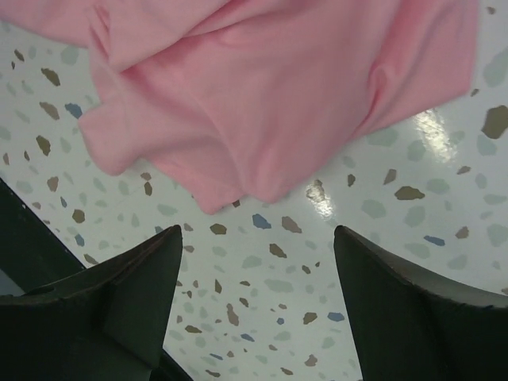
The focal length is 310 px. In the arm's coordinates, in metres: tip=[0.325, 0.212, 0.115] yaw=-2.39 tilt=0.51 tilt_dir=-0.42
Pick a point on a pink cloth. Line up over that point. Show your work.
Pink cloth: at (239, 94)
Going straight down, the gripper lands at: (283, 173)
Offset right in the image ≈ -0.036 m
Offset up in the image ≈ 0.052 m
Image right, in the arm's axes = (cos(yaw), sin(yaw)) = (cos(-2.39), sin(-2.39)) = (-0.731, -0.683)
Image up, in the arm's axes = (-sin(yaw), cos(yaw)) = (0.683, -0.731)
Move = offset right × image right + offset up × image up = -0.036 × (-0.731, -0.683) + 0.052 × (0.683, -0.731) = (0.062, -0.013) m
Goal = tip + move = (0.325, 0.212) + (0.062, -0.013) = (0.387, 0.199) m
Length of the move = √(0.062² + (-0.013)²) = 0.063 m
Already lined up (within 0.02 m)? 0.063 ≥ 0.02, so no
